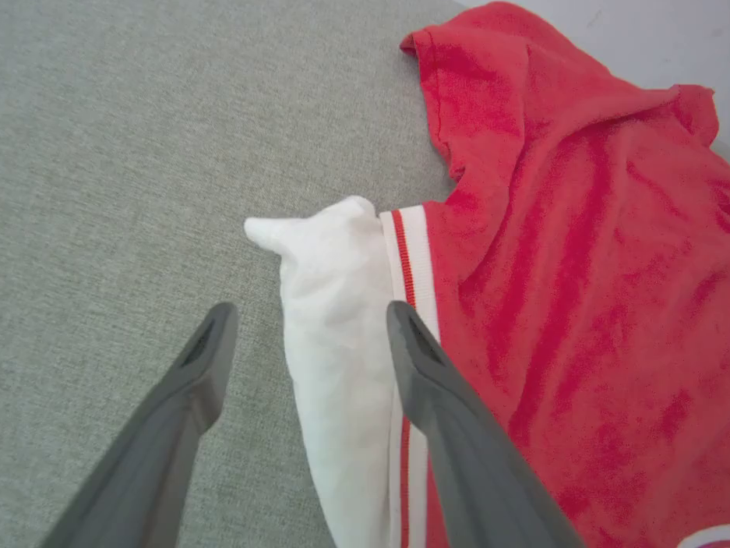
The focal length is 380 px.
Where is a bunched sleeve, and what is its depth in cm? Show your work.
Pixel: (329, 315)
Edge pixels: (310, 216), (388, 502)
Size in the image = sqrt((388 - 310)**2 + (502 - 216)**2) = 296 px
Physical size ~ 10.5 cm
Distance from the camera = focal length * physical size / size in the image = 380 * 10.5 / 296 = 13.5 cm
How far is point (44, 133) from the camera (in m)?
0.161
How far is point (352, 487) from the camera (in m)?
0.128
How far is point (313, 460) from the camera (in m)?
0.132
